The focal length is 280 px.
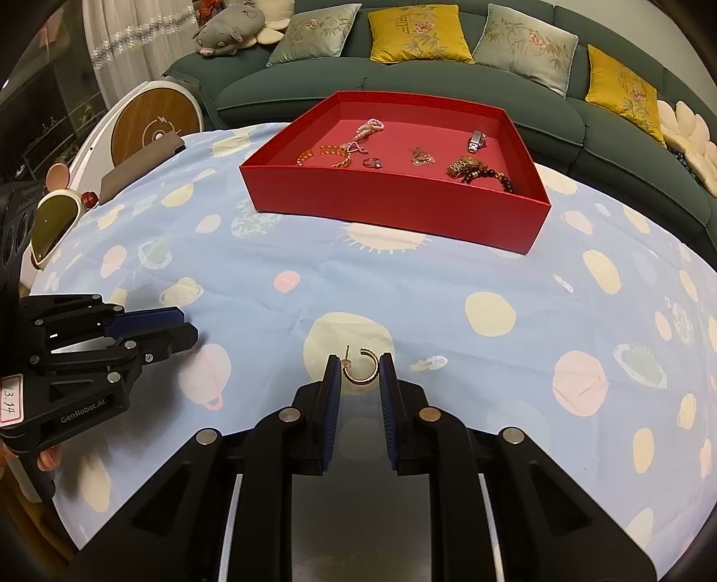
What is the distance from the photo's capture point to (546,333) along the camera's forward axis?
148 mm

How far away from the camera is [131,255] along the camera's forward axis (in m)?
0.228

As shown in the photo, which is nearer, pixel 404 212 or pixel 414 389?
pixel 414 389

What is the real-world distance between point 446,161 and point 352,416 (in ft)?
0.884

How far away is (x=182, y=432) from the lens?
4.99 inches

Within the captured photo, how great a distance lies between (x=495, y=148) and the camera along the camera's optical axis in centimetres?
29.0

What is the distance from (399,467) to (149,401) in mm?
173

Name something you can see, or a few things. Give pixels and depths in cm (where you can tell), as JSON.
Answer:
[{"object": "white sticker", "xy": [11, 401]}, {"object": "matching gold hoop earring", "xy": [362, 368]}, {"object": "shallow red cardboard tray", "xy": [395, 211], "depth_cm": 19.5}]

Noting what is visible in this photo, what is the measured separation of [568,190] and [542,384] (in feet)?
0.798

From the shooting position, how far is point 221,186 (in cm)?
27.5

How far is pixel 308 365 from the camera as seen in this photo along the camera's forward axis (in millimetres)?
152

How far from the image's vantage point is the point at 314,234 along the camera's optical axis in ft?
0.697

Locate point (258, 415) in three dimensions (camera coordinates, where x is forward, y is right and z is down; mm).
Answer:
(135, -56, 69)

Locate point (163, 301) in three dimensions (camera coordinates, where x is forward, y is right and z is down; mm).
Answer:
(187, -161, 9)

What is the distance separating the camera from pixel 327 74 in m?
0.742

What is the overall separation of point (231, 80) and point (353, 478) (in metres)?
1.450

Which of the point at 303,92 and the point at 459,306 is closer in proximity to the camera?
the point at 459,306

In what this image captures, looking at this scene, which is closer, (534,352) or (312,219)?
(534,352)
